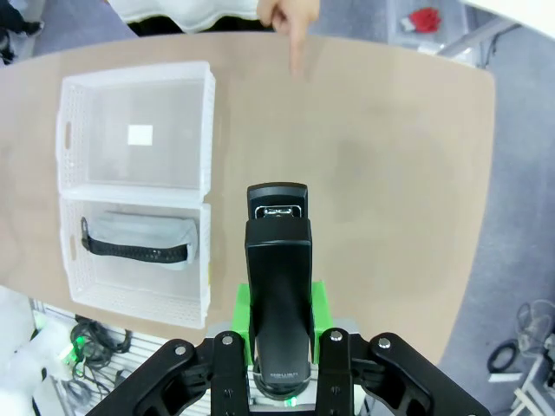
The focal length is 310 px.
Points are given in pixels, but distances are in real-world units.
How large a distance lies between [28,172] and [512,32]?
1.97 metres

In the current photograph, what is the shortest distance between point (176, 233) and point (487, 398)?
212.7cm

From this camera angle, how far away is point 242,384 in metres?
0.08

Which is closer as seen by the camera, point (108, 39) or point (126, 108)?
point (126, 108)

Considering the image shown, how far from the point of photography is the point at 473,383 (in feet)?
4.74

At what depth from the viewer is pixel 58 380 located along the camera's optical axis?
0.76m

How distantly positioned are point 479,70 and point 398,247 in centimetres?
35.9

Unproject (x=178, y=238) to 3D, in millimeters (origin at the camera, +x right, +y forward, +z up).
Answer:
(-170, 499, -41)

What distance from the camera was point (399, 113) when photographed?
47.7cm

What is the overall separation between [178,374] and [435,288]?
1.832ft

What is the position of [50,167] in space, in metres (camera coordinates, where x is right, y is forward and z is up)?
(-0.486, 0.533, 0.098)

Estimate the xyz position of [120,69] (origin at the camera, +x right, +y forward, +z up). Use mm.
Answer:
(-257, 419, 230)

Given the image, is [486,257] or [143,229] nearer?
[143,229]

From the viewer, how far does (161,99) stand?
49.3 cm

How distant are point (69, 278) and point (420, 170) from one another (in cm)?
66.3

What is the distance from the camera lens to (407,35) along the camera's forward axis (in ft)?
3.91

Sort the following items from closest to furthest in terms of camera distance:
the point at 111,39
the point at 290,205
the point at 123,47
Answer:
the point at 290,205 → the point at 123,47 → the point at 111,39

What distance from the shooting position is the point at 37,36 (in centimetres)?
116.5

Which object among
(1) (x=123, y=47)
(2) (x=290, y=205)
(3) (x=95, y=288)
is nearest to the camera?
(2) (x=290, y=205)

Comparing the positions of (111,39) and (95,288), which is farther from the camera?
(111,39)

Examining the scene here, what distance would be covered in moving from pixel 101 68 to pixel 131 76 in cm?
11.1

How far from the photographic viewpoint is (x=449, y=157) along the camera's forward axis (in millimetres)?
484

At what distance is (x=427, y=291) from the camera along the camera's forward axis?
534 mm
